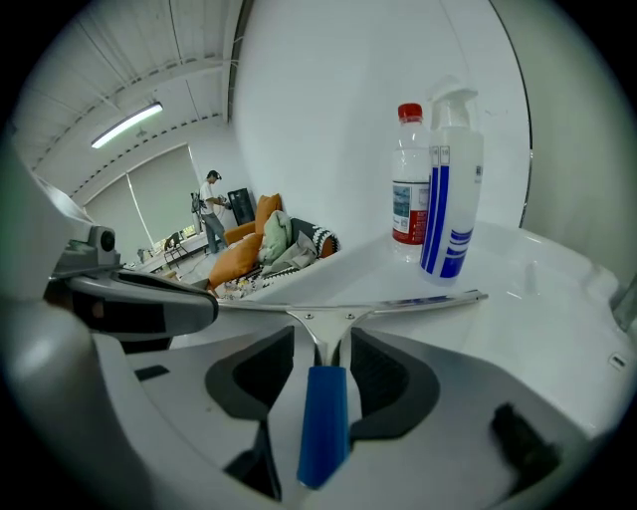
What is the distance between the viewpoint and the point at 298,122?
59.4 centimetres

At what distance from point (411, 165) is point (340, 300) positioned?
0.20 metres

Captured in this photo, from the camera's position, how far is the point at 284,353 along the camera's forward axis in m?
0.08

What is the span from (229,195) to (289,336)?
3.35 metres

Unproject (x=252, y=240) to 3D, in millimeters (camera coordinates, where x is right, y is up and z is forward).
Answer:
(-544, 113, 1135)

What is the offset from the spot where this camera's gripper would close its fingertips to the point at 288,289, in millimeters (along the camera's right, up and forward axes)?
(-36, 7, 87)

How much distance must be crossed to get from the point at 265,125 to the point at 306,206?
849 mm

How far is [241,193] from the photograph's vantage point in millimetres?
2682

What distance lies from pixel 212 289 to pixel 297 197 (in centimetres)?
91.9

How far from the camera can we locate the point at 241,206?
9.087 ft

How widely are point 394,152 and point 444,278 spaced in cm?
18.5

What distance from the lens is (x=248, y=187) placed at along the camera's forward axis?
2927 mm

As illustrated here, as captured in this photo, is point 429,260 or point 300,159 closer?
point 429,260

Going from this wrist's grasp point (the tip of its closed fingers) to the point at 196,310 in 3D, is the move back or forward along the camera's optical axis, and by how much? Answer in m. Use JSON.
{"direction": "back", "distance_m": 0.025}

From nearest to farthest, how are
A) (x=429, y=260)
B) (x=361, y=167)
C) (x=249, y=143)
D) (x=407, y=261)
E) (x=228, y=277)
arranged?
(x=429, y=260), (x=407, y=261), (x=361, y=167), (x=228, y=277), (x=249, y=143)

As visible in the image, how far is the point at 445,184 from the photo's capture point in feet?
0.38

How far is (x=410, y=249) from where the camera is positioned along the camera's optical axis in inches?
8.27

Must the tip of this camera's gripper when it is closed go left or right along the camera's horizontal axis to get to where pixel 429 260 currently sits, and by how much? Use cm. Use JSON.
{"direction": "right", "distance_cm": 14.9}

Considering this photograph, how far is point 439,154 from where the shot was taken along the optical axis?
0.11 metres

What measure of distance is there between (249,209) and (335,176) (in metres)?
2.82

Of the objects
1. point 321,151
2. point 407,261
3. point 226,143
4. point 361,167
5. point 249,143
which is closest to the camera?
point 407,261

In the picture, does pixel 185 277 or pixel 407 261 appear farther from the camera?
pixel 185 277

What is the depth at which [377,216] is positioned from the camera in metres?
0.46

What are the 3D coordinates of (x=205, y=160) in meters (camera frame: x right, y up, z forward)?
(-2.570, 2.103, 2.545)

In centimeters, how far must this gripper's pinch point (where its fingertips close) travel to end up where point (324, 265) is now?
11.8

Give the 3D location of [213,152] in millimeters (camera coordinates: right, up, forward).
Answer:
(-2391, 2281, 2552)

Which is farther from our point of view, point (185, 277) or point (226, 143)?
point (226, 143)
